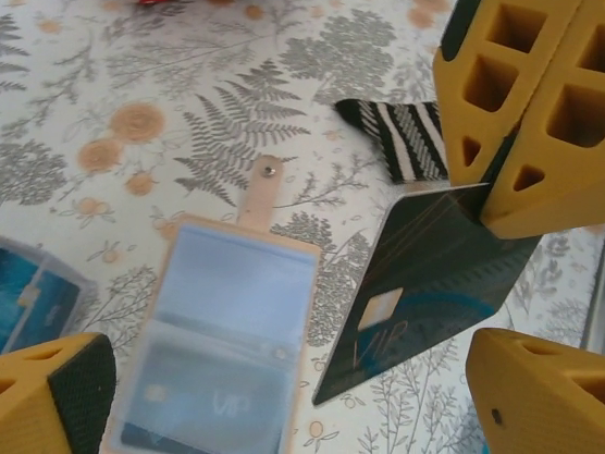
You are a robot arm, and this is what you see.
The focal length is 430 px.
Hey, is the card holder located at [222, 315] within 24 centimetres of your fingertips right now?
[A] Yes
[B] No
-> A
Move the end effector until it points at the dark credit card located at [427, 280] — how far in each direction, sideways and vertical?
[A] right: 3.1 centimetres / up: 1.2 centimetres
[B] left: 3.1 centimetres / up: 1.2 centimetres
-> A
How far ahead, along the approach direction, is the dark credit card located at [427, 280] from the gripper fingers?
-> 1.0 centimetres
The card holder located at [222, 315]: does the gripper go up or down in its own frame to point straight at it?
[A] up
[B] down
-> B
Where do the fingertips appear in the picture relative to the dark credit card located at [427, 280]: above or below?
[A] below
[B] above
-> A
